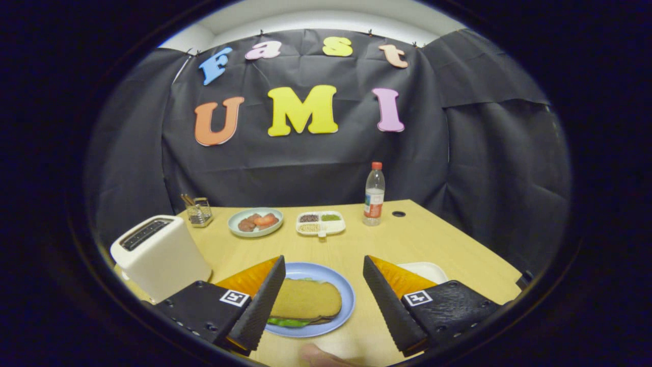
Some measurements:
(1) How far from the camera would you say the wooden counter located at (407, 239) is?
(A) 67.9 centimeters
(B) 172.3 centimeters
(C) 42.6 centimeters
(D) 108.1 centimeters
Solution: (C)
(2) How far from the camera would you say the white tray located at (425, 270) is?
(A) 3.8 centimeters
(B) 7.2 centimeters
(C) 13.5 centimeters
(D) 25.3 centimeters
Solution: (D)
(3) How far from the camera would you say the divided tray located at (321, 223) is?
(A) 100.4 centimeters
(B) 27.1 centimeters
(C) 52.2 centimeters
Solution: (C)
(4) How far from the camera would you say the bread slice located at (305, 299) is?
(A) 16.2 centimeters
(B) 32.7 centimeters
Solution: (A)
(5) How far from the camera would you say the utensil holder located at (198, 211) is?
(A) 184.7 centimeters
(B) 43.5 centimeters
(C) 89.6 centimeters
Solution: (B)
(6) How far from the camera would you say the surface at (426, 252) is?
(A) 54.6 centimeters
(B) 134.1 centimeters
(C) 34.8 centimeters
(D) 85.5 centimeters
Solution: (C)
